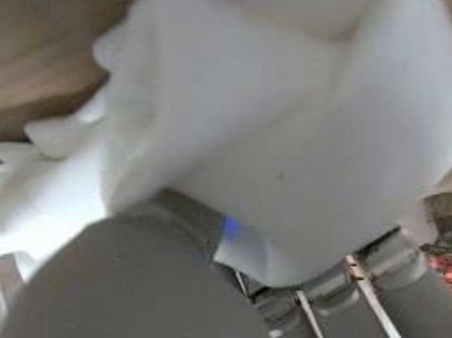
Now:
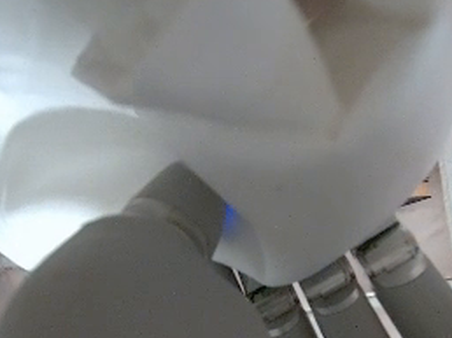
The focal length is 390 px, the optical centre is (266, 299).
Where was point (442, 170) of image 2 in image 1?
hidden
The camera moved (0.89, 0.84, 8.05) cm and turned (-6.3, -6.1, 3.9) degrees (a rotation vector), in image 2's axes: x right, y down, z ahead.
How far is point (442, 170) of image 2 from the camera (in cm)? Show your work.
Match in image 1: hidden, so can't triangulate
Depth by eye ≈ 41.4 cm
